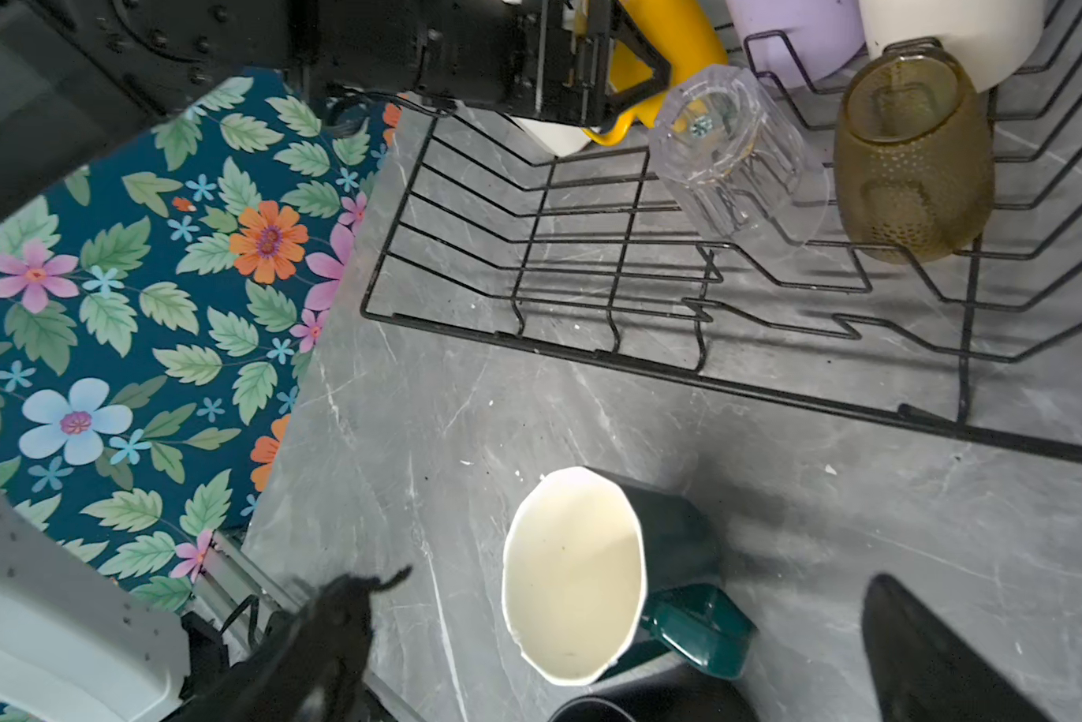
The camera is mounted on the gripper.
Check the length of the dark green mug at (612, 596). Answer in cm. 11.0 cm
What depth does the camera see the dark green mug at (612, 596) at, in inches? 11.7 in
